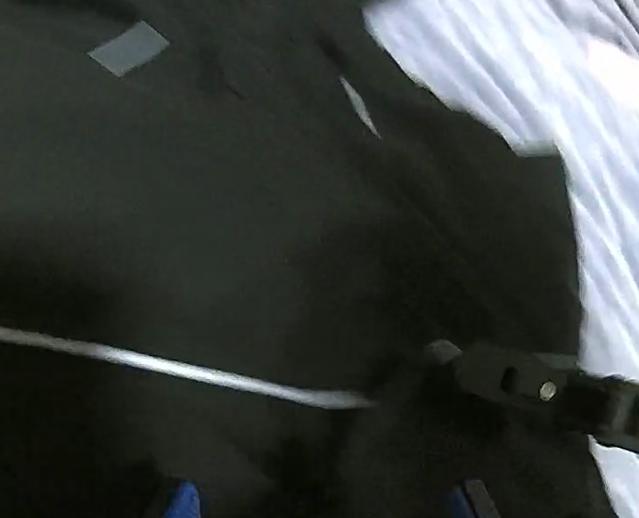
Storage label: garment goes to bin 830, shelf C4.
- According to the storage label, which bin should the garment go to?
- The garment should go to bin 830.
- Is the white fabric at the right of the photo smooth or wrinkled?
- Wrinkled
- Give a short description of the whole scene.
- A large piece of black fabric with a long pale strip and a couple of small grey patches fills most of the view. Rumpled white fabric shows along the right side. A dark mechanical part with a screw reaches in from the right, and two bits of blue are visible at the bottom edge.
- How much distance separates the camera from the spot located at [27, 202]? Report lengths in centimeters.
- 18.6 cm
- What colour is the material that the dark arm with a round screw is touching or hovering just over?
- Black
